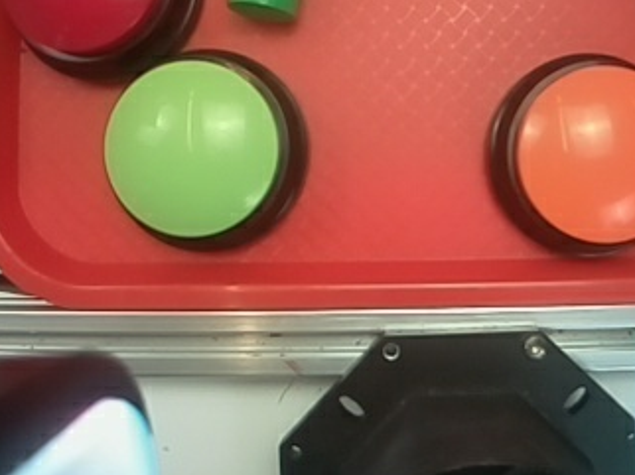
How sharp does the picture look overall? Slightly soft, a bit low-resolution
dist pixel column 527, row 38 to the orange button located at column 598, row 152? 7cm
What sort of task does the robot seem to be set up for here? Possibly pressing or handling buttons
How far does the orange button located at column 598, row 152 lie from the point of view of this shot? 26cm
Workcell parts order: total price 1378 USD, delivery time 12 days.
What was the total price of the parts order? 1378 USD
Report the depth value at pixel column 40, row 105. 34cm
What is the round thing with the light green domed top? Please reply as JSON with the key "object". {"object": "push button"}
